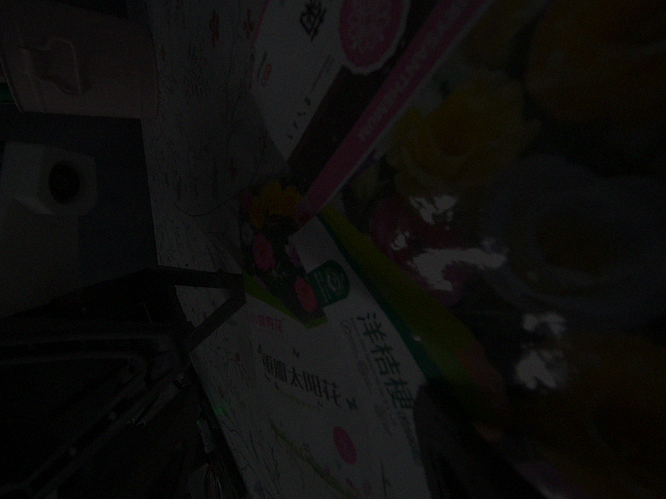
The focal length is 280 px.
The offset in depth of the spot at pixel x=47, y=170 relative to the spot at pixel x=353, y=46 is 1.0 inches.
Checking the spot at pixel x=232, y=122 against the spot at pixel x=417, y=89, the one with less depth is the spot at pixel x=417, y=89.
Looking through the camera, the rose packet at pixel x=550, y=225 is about 2.5 inches away.
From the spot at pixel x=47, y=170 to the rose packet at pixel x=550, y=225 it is 7.1 inches.
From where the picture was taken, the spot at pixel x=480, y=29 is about 2.5 inches away.
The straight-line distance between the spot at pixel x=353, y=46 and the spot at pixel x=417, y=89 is 1.1 inches.
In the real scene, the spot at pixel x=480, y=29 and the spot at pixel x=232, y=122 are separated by 5.6 inches, point to point.
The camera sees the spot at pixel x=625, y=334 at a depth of 2.3 inches.
